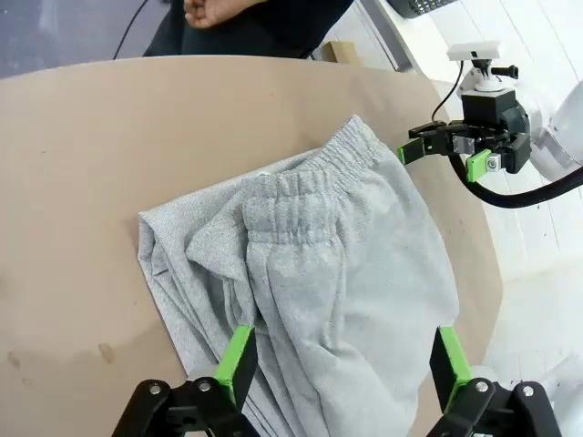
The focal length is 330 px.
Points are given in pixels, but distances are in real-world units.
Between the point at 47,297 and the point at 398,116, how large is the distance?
495 mm

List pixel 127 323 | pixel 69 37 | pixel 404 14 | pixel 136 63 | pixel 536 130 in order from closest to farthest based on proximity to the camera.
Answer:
pixel 127 323, pixel 136 63, pixel 536 130, pixel 404 14, pixel 69 37

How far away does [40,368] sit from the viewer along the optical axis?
0.130m

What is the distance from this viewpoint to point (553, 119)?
0.328 meters

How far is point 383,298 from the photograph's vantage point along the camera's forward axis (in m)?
0.278

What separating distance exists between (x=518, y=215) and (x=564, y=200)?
26.5cm

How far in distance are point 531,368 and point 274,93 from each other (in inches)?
85.75

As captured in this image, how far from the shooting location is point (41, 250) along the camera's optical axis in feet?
0.485

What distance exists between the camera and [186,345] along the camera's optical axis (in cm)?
19.3

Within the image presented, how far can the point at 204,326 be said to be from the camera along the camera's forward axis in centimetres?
19.7

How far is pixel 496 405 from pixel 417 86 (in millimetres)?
648

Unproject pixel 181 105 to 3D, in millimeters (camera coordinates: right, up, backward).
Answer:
(-83, 90, -231)

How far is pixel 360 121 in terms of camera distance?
0.877ft

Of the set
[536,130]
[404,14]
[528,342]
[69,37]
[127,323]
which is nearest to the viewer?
[127,323]

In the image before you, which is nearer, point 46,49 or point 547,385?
point 547,385

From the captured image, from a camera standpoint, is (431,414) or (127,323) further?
(431,414)

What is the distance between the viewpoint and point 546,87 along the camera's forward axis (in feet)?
3.672

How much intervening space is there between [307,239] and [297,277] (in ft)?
0.070

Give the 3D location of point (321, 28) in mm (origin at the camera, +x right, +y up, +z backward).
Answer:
(45, 285, -424)

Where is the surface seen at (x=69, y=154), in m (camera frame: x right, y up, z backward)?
(-0.137, 0.042, -0.169)

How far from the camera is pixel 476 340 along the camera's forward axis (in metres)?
0.505

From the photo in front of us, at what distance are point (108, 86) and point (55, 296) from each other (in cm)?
14.5

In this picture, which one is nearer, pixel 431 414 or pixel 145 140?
pixel 145 140
